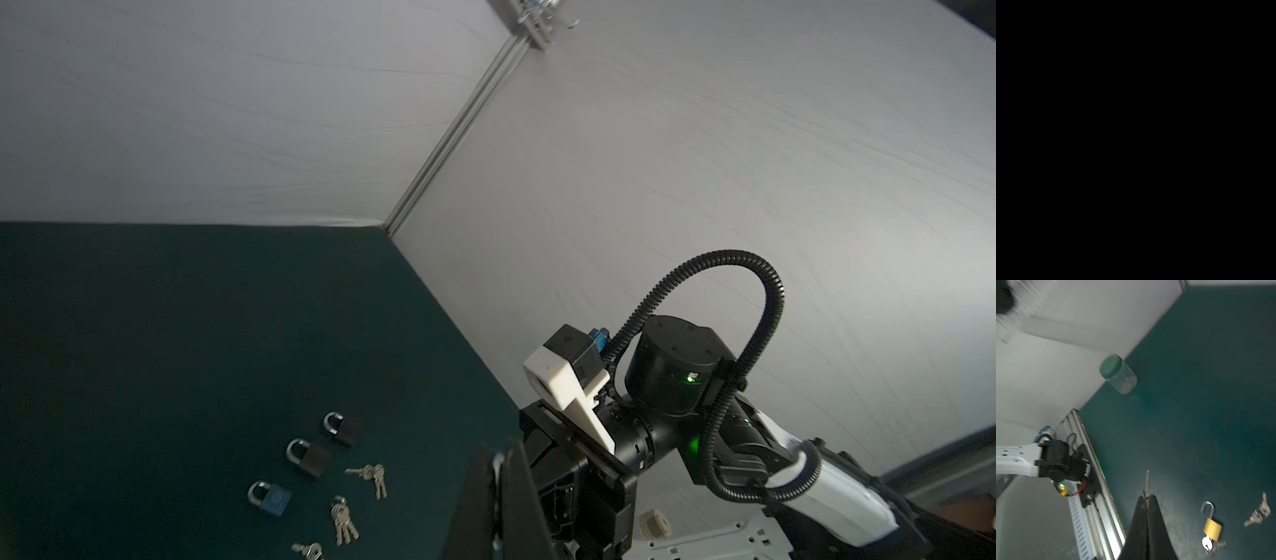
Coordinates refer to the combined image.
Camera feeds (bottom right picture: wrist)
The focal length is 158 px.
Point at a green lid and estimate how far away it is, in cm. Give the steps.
Position in the image: (1111, 366)
Edge pixels: (1101, 375), (1120, 357)
Apparent size = √((1120 − 1101)² + (375 − 357)²) = 26 px
Actual size ≈ 8.0 cm
Depth = focal length × actual size ÷ apparent size = 158 × 8.0 ÷ 26 = 48.6 cm
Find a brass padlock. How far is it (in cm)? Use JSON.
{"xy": [1212, 528], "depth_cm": 27.1}
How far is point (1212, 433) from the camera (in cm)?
35.4
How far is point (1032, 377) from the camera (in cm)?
58.1
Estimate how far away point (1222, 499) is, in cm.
29.0
